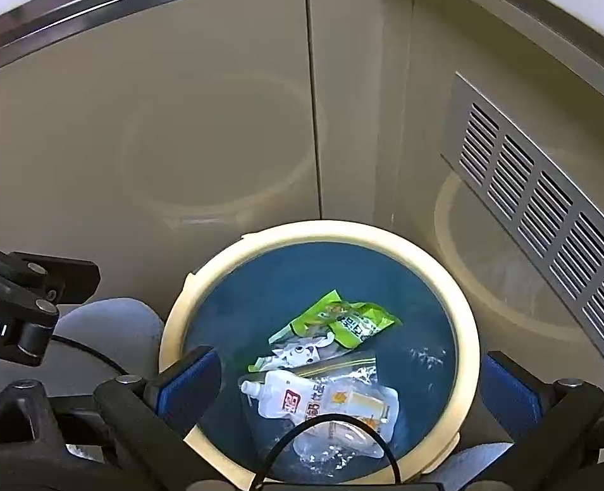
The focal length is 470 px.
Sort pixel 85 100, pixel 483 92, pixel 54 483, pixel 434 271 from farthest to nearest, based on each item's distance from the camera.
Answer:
pixel 434 271 > pixel 85 100 > pixel 483 92 > pixel 54 483

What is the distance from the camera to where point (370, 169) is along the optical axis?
21.31 inches

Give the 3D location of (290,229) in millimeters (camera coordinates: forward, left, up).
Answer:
(513, 12, 17)

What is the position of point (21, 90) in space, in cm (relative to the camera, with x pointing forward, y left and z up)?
(30.7, 22.0, 11.7)

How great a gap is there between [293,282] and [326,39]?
0.898ft

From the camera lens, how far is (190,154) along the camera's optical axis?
427mm

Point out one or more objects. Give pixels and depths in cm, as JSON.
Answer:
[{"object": "white spouted pouch", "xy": [302, 398], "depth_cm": 57.7}, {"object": "metal vent grille", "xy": [557, 226], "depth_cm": 27.9}, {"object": "green wrapper", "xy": [342, 318], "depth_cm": 55.4}]

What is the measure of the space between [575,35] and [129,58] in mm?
309

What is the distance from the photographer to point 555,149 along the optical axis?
0.26m

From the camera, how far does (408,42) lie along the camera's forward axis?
0.37 meters

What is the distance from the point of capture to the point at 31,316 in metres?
0.11

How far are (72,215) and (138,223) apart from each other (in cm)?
7.1

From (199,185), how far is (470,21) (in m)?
0.29

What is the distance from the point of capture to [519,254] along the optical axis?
334 millimetres

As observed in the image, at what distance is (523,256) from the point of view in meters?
0.33

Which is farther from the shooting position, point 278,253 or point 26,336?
point 278,253

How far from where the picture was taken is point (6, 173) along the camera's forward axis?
1.146 ft

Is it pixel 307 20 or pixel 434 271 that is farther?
pixel 434 271
